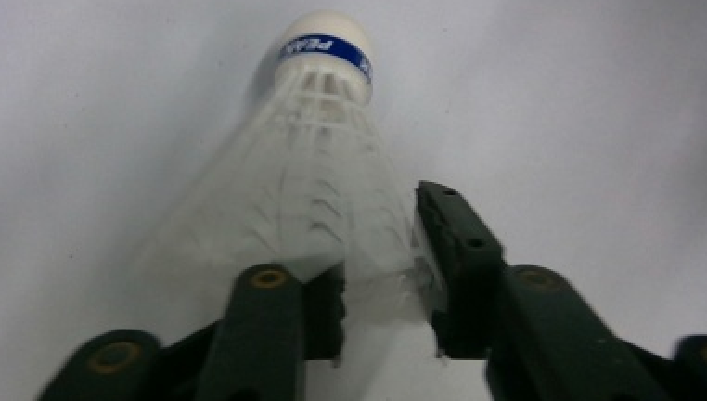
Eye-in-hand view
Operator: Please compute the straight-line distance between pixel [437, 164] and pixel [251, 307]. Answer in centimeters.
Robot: 8.1
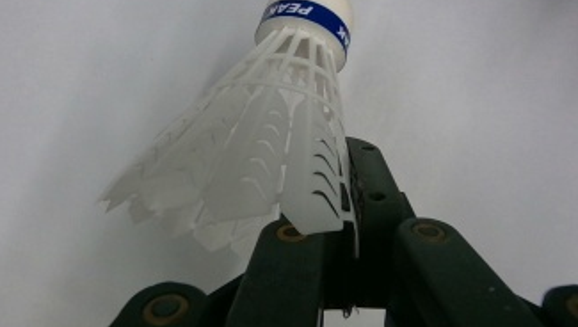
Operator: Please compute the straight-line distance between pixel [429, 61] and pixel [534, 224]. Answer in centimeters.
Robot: 9.6
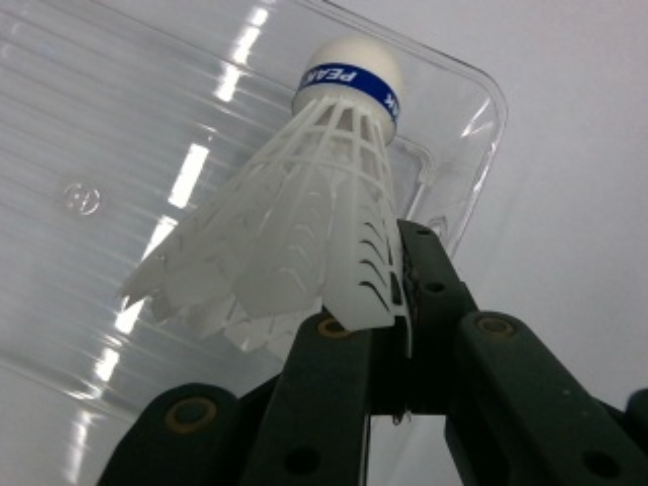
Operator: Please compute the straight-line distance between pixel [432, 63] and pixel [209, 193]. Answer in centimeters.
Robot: 10.9
